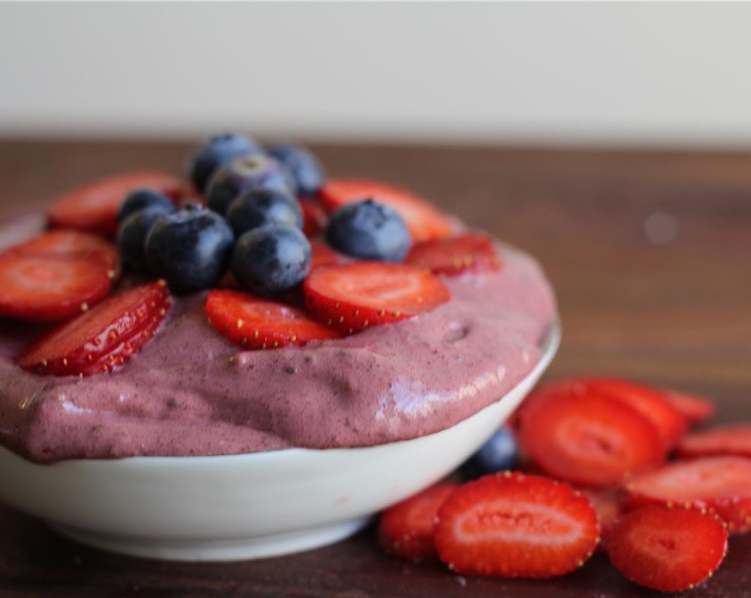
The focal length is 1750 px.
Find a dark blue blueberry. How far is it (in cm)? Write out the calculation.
Position in the image: (189, 249)
Endpoints: (147, 262), (233, 235)
Apparent size = √((233 - 147)² + (262 - 235)²) = 90 px
Physical size ≈ 1.7 cm
Depth = focal length × physical size / apparent size = 1750 × 1.7 / 90 = 33.1 cm
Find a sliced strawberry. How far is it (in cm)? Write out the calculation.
Position in the image: (516, 527)
Endpoints: (434, 527), (597, 527)
Apparent size = 597 - 434 = 163 px
Physical size ≈ 3.0 cm
Depth = focal length × physical size / apparent size = 1750 × 3.0 / 163 = 32.2 cm
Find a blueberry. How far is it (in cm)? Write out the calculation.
Position in the image: (246, 180)
Endpoints: (206, 191), (285, 168)
Apparent size = √((285 - 206)² + (191 - 168)²) = 82 px
Physical size ≈ 1.7 cm
Depth = focal length × physical size / apparent size = 1750 × 1.7 / 82 = 36.3 cm
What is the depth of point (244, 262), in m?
0.33
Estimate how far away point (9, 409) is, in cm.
31.1
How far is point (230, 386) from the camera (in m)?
0.31
